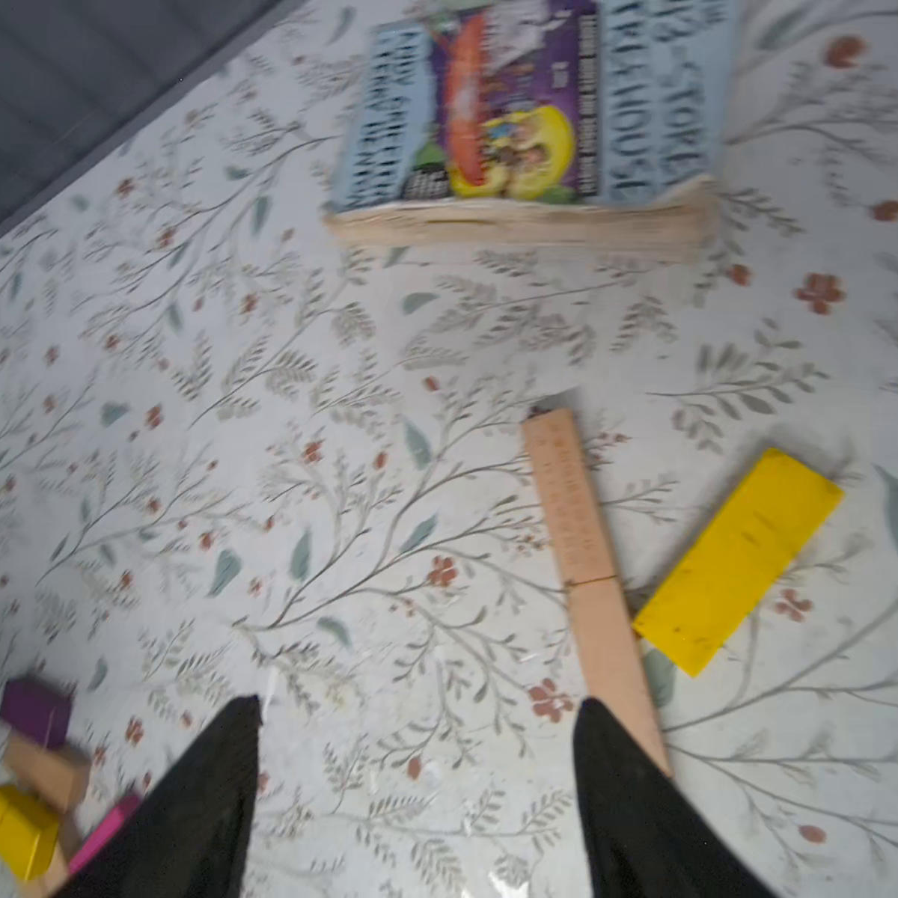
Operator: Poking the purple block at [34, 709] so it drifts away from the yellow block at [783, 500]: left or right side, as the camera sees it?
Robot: right
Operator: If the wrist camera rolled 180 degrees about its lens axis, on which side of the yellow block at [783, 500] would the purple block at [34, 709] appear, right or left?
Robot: right
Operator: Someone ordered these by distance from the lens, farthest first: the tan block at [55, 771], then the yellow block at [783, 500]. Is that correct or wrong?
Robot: correct
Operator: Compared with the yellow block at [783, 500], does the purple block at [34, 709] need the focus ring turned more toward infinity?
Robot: yes
